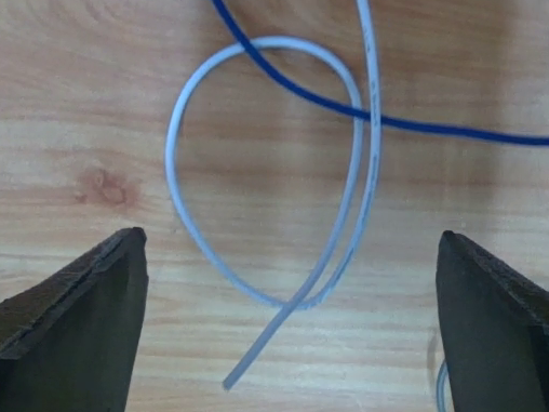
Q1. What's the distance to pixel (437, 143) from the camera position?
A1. 149 mm

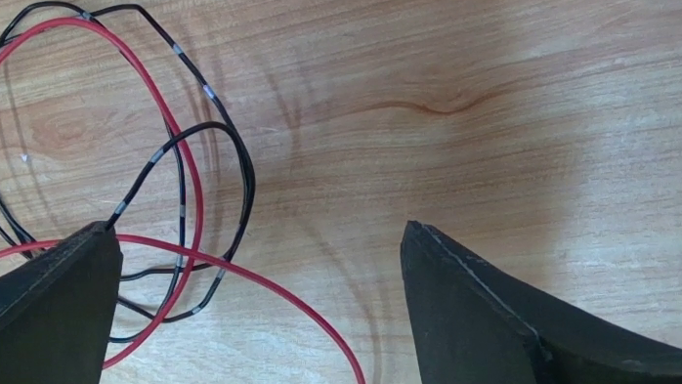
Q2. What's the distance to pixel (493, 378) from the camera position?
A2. 94 mm

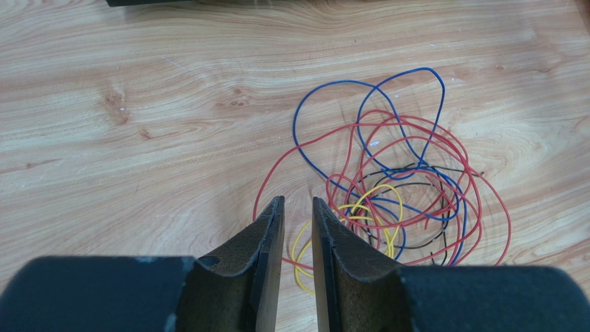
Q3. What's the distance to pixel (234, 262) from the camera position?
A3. 72 mm

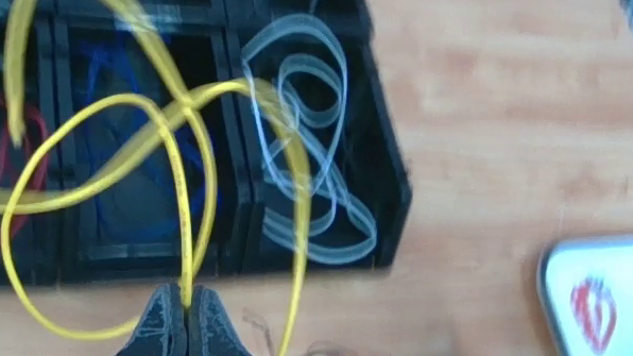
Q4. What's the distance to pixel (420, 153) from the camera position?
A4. 632 mm

